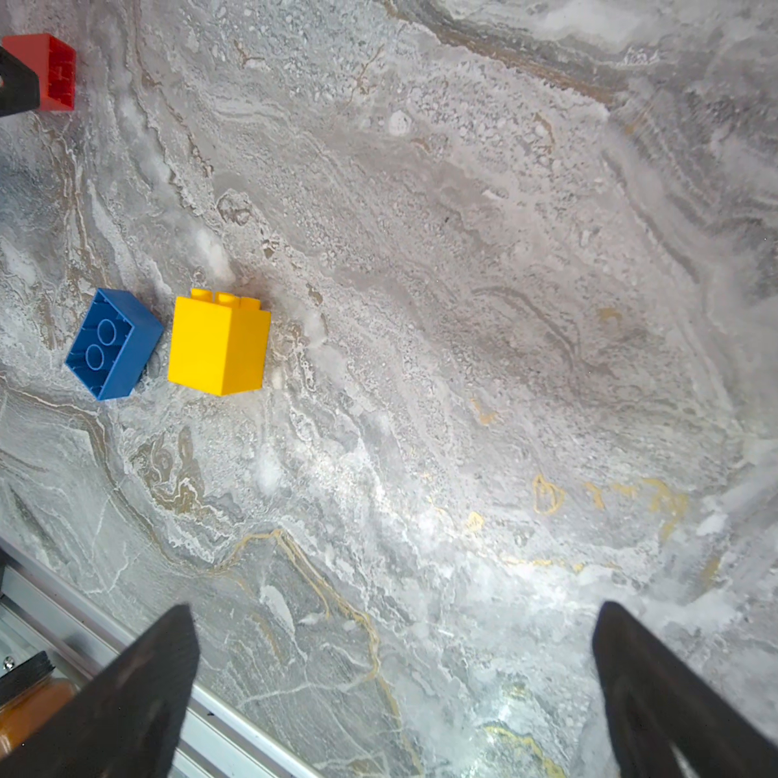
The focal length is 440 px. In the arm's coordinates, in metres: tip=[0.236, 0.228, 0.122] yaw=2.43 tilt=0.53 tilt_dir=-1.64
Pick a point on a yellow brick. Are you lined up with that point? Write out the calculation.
Yellow brick: pixel (221, 325)
Spot straight below the gripper: (467, 484)
Error right in the image ≈ -0.106 m
Error up in the image ≈ 0.068 m
Image right, in the arm's axes = (cos(yaw), sin(yaw)) = (cos(2.43), sin(2.43)) = (-0.757, 0.653)
Image up, in the arm's axes = (-sin(yaw), cos(yaw)) = (-0.653, -0.757)
Move = error right × image right + error up × image up = -0.106 × (-0.757, 0.653) + 0.068 × (-0.653, -0.757) = (0.036, -0.121) m
Target = tip + move = (0.236, 0.228) + (0.036, -0.121) = (0.272, 0.107) m
Length of the move = √(0.036² + (-0.121)²) = 0.126 m
Lined up (within 0.02 m)? 0.126 ≥ 0.02, so no
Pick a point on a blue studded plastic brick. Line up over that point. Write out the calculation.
Blue studded plastic brick: pixel (122, 330)
Spot straight below the gripper: (467, 484)
Error right in the image ≈ -0.183 m
Error up in the image ≈ 0.068 m
Image right, in the arm's axes = (cos(yaw), sin(yaw)) = (cos(2.43), sin(2.43)) = (-0.757, 0.653)
Image up, in the arm's axes = (-sin(yaw), cos(yaw)) = (-0.653, -0.757)
Move = error right × image right + error up × image up = -0.183 × (-0.757, 0.653) + 0.068 × (-0.653, -0.757) = (0.094, -0.171) m
Target = tip + move = (0.236, 0.228) + (0.094, -0.171) = (0.330, 0.057) m
Length of the move = √(0.094² + (-0.171)²) = 0.195 m
Lined up before moving (within 0.02 m)? 0.195 ≥ 0.02, so no
